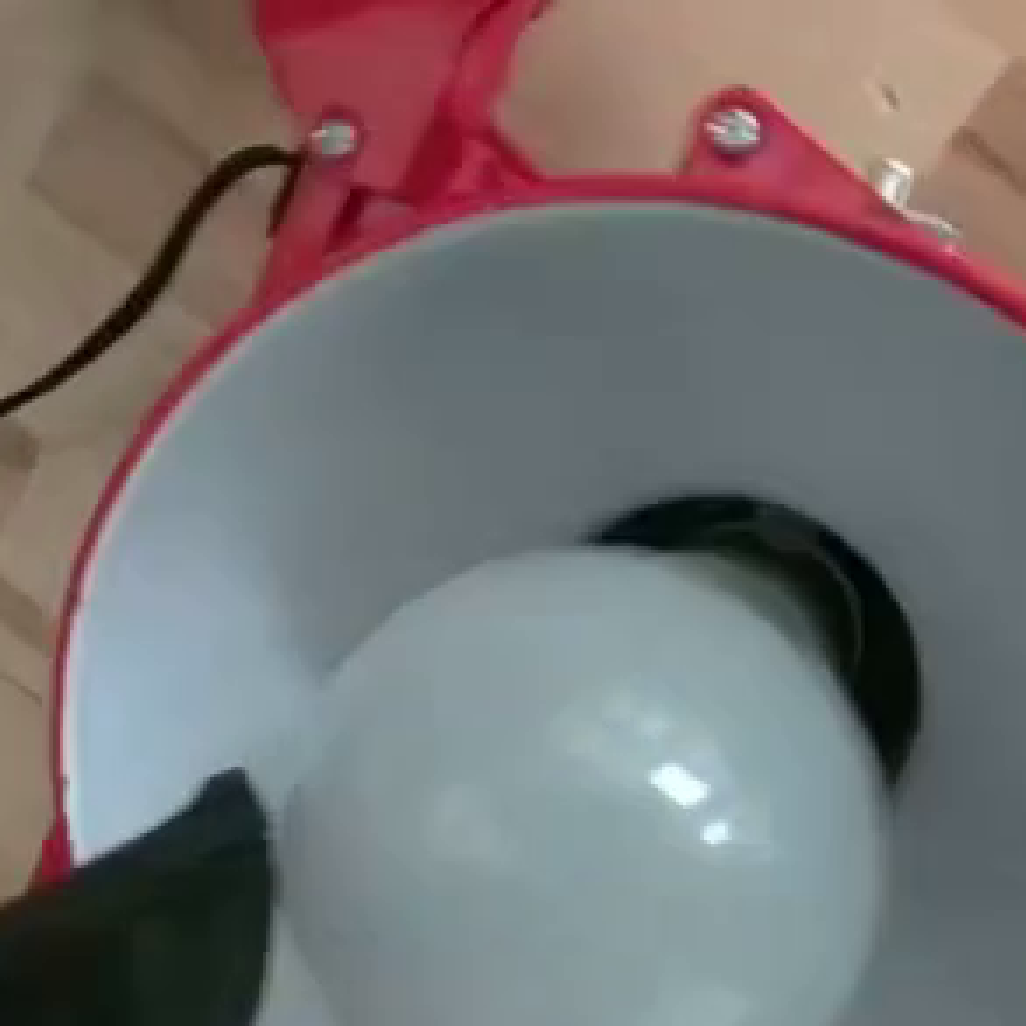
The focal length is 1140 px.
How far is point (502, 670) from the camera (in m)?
0.11
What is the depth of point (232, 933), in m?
0.09
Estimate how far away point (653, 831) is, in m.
0.10
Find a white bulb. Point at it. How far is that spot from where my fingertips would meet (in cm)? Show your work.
Where the fingertips would meet: at (671, 830), depth ≈ 10.9 cm
White bulb: at (590, 817), depth ≈ 10.2 cm
Forward = object depth - fingertip depth = 10.2 - 10.9 = -0.7 cm
Right of the fingertips ≈ -0.8 cm
Down from the fingertips ≈ -0.2 cm
Straight-line distance = sqrt(forward^2 + right^2 + down^2) = sqrt((-0.7)^2 + (-0.8)^2 + (-0.2)^2) = 1.1 cm
